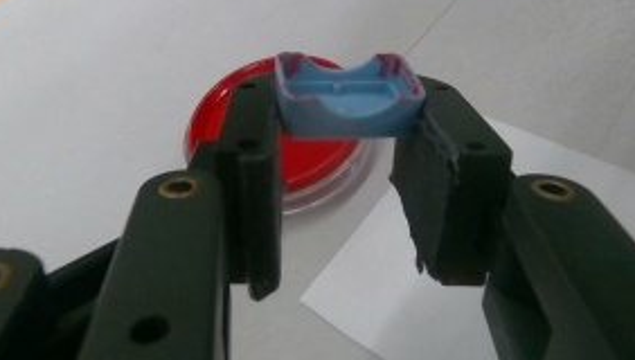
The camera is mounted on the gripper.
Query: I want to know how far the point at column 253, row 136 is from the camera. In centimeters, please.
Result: 8 centimeters
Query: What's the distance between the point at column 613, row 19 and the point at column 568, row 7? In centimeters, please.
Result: 2 centimeters
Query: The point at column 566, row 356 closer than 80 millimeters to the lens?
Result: Yes
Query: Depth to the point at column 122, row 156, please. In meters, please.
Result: 0.23 meters
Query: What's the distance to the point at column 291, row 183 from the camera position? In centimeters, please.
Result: 18 centimeters
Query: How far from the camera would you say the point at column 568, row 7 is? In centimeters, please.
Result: 23 centimeters
